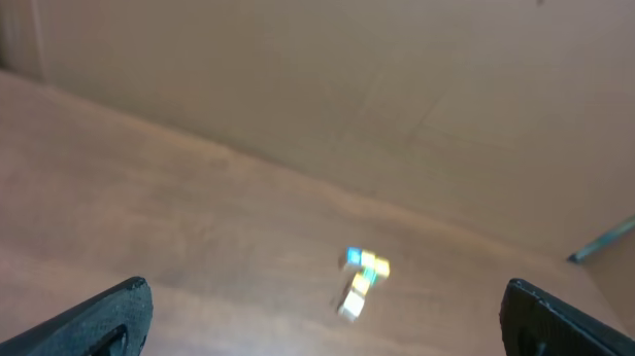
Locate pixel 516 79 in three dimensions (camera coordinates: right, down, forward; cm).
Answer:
(40.0, -19.7, 66.0)

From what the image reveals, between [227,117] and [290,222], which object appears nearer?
[290,222]

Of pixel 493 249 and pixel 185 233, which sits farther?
pixel 493 249

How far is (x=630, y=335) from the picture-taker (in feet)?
2.816

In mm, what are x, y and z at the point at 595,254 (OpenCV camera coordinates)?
(844, 233, 995)

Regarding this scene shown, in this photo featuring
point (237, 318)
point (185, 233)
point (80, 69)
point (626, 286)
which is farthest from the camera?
point (626, 286)

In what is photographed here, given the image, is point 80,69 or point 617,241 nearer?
point 80,69

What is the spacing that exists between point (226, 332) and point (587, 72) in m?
0.808

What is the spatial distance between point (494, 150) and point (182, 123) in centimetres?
72.2

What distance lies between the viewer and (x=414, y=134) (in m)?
0.752

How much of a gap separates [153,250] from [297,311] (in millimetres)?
254

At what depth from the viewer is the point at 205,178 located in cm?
69.0

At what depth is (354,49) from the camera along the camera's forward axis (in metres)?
0.640

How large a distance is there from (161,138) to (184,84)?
126 millimetres

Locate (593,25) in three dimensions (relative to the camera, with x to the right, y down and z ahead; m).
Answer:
(0.497, -0.276, 0.591)

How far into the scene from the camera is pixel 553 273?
93.1 cm

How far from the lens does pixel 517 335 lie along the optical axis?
0.276 ft

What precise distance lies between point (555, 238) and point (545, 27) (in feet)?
2.069

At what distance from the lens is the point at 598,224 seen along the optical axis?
90.3 centimetres

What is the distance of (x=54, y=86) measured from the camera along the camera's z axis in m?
0.719

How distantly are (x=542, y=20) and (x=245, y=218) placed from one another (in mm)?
657

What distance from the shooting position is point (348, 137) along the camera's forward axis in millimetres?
765

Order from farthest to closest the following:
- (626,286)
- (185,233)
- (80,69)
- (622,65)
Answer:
(626,286), (80,69), (622,65), (185,233)
